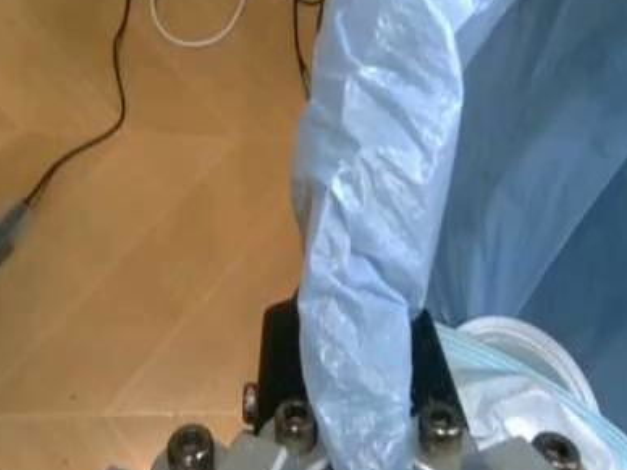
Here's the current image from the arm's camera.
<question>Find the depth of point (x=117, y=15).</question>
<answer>41.1 in</answer>
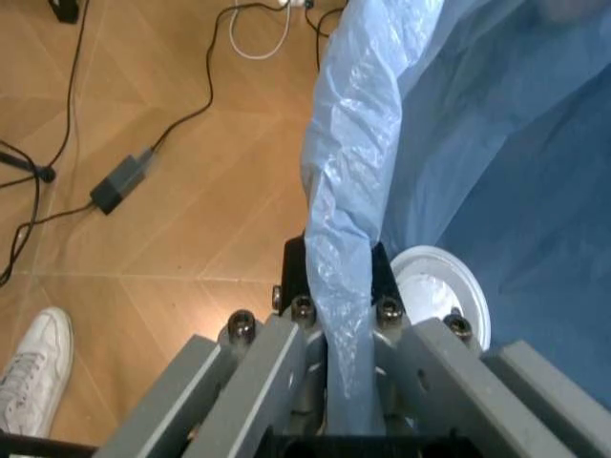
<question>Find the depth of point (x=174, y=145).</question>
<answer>34.1 in</answer>
